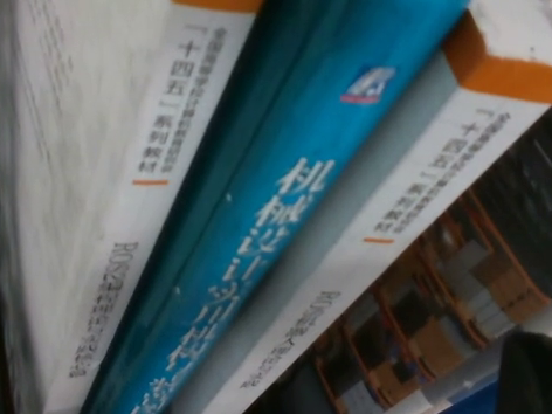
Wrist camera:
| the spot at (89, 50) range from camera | 136 mm |
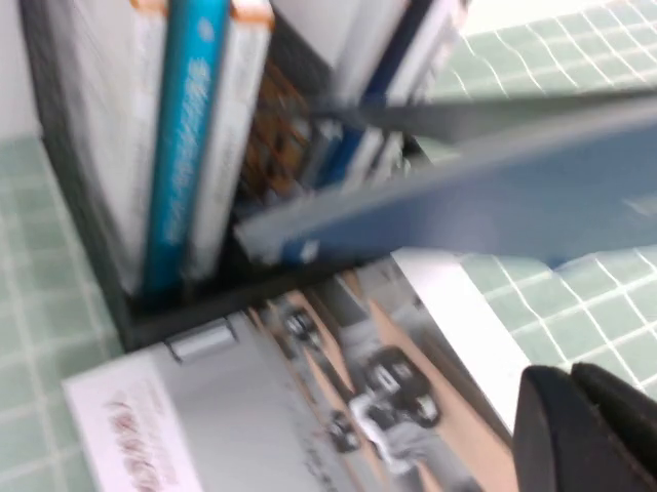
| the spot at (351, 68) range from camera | 293 mm |
